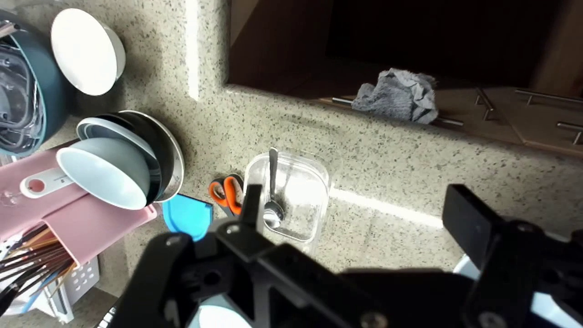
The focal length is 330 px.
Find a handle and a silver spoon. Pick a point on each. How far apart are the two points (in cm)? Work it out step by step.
Handle: at (47, 181), depth ~ 54.0 cm
Silver spoon: at (274, 215), depth ~ 55.8 cm
Difference in the image plane ~ 36.9 cm
Depth difference = 55.8 - 54.0 = 1.8 cm
Straight-line distance = sqrt(difference in the image plane**2 + depth difference**2) = sqrt(36.9**2 + 1.8**2) = 36.9 cm
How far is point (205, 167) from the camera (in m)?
0.60
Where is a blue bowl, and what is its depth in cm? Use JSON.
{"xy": [31, 41], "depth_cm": 53.2}
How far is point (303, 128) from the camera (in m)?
0.50
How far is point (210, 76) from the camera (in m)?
0.52
